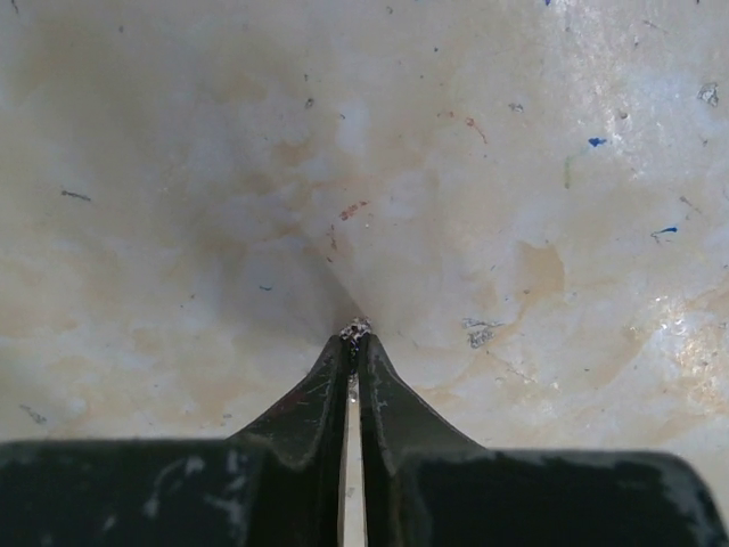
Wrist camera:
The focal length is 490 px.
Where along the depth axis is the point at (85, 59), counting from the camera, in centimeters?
10.9 cm
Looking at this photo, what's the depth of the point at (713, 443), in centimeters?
17.1 cm
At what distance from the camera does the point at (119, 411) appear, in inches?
6.6 in
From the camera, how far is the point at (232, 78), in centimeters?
11.2 cm
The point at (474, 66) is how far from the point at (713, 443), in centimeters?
15.8 cm
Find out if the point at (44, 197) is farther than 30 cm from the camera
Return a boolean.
False
